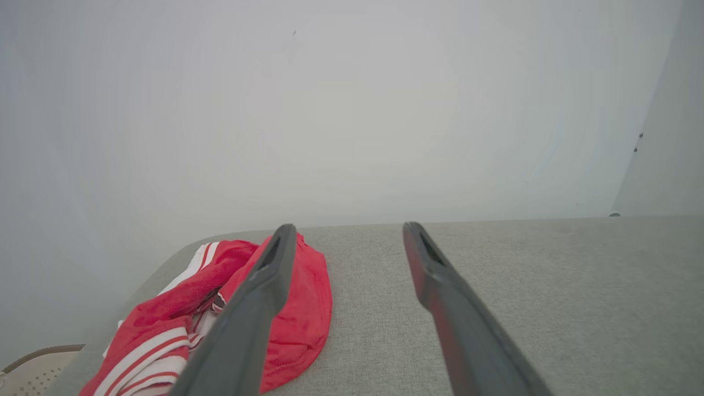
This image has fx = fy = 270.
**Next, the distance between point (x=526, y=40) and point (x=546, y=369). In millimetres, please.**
559 millimetres

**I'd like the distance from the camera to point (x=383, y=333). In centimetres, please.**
26.7 centimetres

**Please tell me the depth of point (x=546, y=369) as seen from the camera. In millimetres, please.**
222 millimetres

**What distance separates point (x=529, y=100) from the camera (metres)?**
0.557 metres

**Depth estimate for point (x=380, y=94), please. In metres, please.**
0.537 metres

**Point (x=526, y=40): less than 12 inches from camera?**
no

